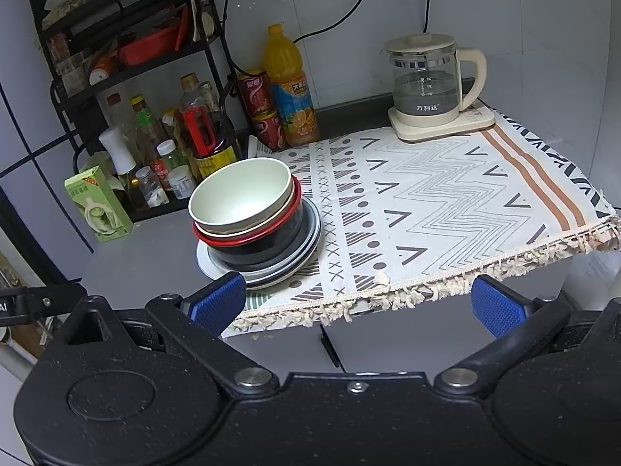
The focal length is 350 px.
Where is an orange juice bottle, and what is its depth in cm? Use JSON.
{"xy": [282, 61], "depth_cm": 68.6}
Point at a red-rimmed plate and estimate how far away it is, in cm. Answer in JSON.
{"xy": [201, 236], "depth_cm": 43.8}
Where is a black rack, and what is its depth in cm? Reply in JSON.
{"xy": [84, 113], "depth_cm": 66.1}
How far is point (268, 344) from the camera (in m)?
0.54
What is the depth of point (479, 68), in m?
0.68
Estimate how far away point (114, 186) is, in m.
0.68
